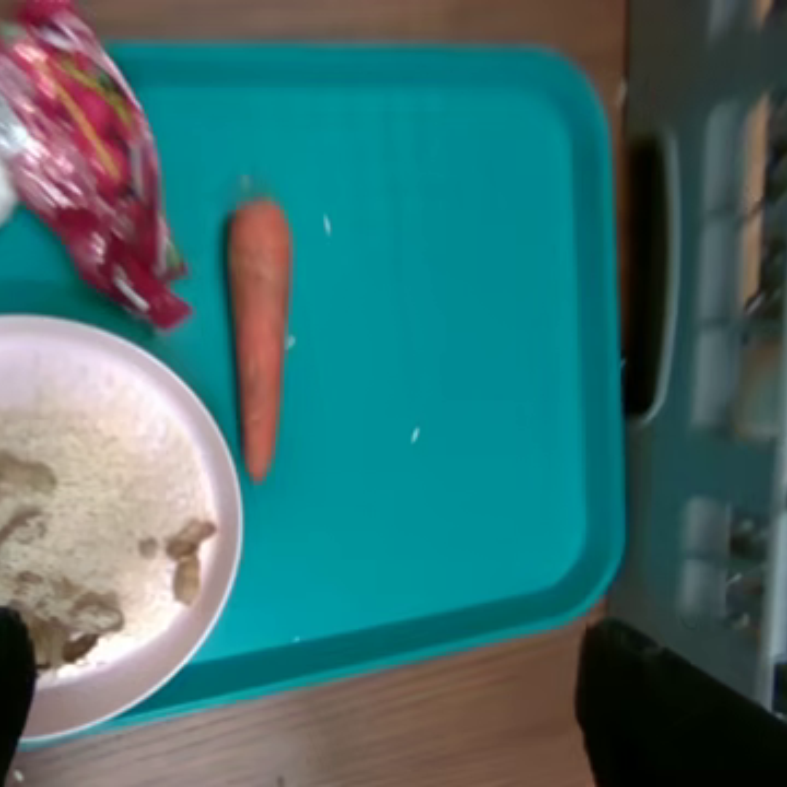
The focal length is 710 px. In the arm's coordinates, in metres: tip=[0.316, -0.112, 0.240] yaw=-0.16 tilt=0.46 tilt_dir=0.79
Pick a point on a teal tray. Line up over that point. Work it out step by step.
Teal tray: at (433, 538)
Where the gripper would land: (158, 426)
Error right in the image ≈ 0.143 m
Error up in the image ≈ -0.065 m
Image right, in the arm's axes = (cos(yaw), sin(yaw)) = (cos(-0.16), sin(-0.16)) = (0.987, -0.159)
Image up, in the arm's axes = (-sin(yaw), cos(yaw)) = (0.159, 0.987)
Move = error right * image right + error up * image up = 0.143 * (0.987, -0.159) + (-0.065) * (0.159, 0.987) = (0.131, -0.087) m
New position = tip + move = (0.316, -0.112) + (0.131, -0.087) = (0.447, -0.199) m
Distance to move = sqrt(0.131^2 + (-0.087)^2) = 0.157 m
Lined up before moving (within 0.02 m)? 0.157 >= 0.02, so no
